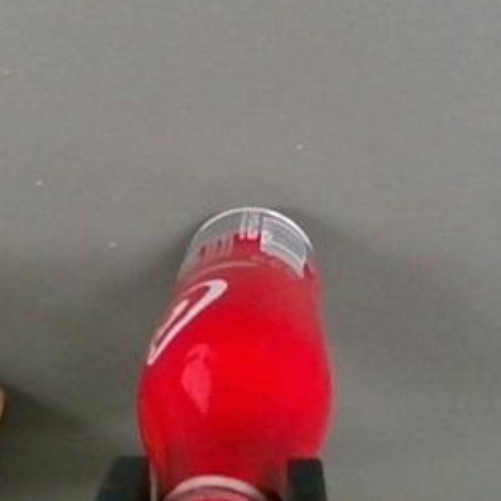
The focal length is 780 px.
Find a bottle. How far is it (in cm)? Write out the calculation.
Pixel: (234, 385)
Opposite edges: (143, 441), (320, 443)
Span in the image = √((320 - 143)² + (443 - 441)²) = 177 px
Real span ≈ 4.2 cm
Distance = focal length · real span / span in the image = 780 · 4.2 / 177 = 18.5 cm
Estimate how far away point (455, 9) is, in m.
0.293
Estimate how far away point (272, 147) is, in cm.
30.9
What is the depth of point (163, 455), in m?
0.174
